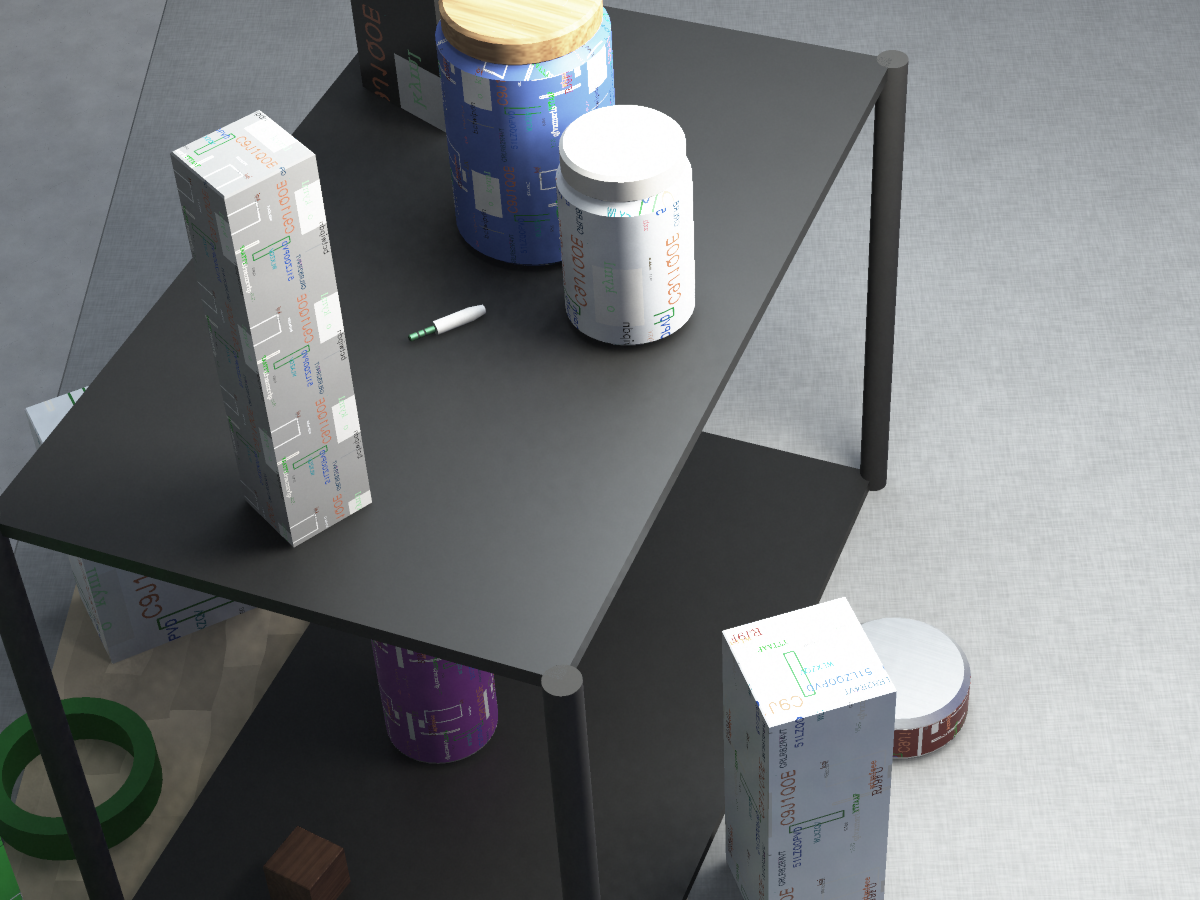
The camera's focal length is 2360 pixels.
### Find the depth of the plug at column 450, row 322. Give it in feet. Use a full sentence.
The distance between the lens and the plug at column 450, row 322 is 3.8 feet.

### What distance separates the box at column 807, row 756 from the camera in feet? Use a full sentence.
The z-distance from the camera to the box at column 807, row 756 is 3.8 feet.

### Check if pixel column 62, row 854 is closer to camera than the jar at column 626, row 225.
no

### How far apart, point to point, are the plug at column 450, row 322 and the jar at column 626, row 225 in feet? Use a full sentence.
Taking depth into account, the plug at column 450, row 322 and the jar at column 626, row 225 are 0.4 feet apart.

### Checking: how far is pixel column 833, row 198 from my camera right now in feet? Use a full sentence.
The z-distance from the camera to pixel column 833, row 198 is 5.7 feet.

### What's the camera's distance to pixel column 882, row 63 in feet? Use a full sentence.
Pixel column 882, row 63 is at a depth of 4.3 feet.

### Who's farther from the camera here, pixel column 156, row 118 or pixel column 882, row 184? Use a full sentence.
When pixel column 156, row 118 and pixel column 882, row 184 are compared by camera distance, the farther is pixel column 156, row 118.

